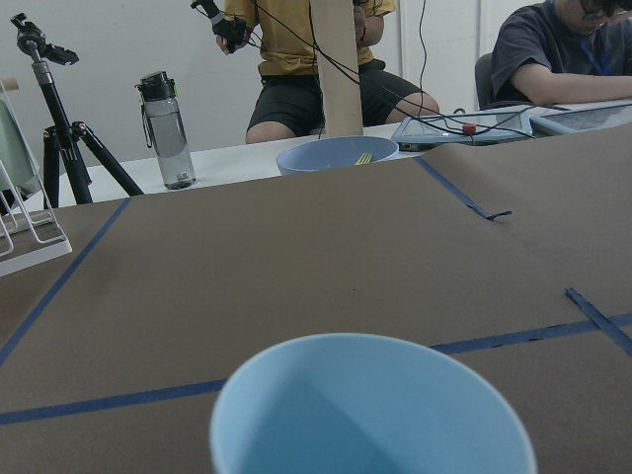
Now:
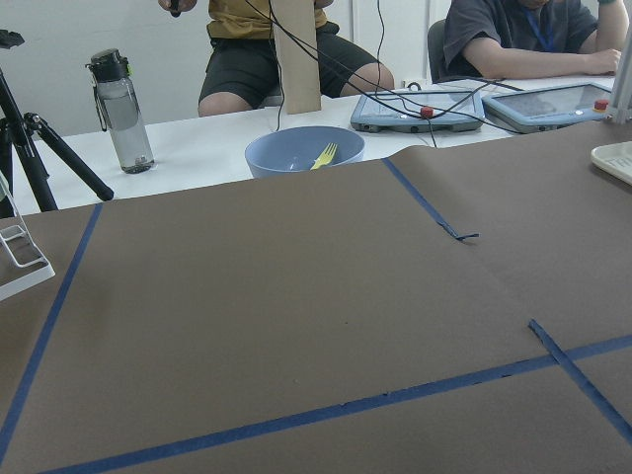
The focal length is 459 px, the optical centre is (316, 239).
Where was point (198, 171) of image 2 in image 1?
hidden
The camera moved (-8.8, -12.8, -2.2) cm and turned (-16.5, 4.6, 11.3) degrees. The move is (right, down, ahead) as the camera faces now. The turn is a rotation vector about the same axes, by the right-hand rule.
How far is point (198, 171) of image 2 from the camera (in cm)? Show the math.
Same point in image 1: hidden, so can't triangulate
Estimated depth: about 82.4 cm
